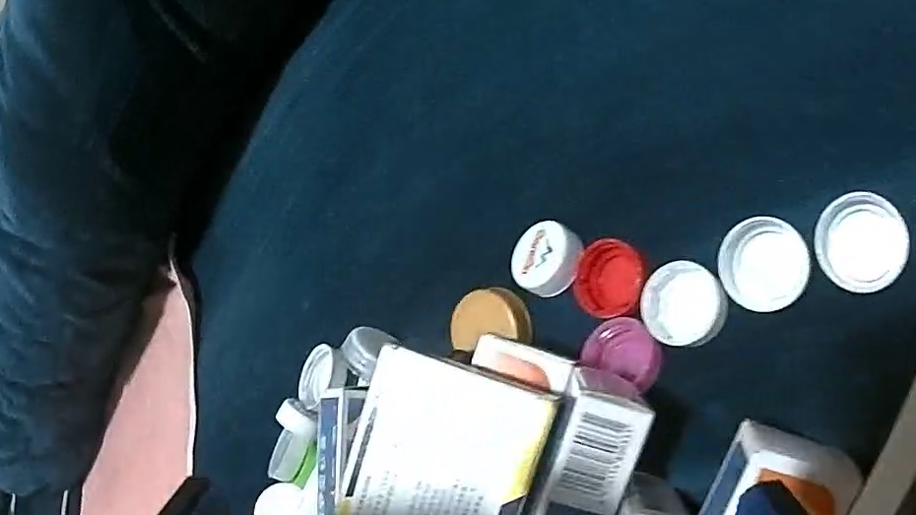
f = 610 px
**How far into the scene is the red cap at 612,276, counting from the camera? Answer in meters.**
0.228 meters.

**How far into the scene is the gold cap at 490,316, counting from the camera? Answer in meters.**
0.263 meters.

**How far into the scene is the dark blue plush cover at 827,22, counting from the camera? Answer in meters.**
0.188 meters.

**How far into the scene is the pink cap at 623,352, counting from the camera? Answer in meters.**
0.221 meters.

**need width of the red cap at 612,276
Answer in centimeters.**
2.8 centimeters.

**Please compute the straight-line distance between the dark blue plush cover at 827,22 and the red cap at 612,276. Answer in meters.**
0.139 meters.

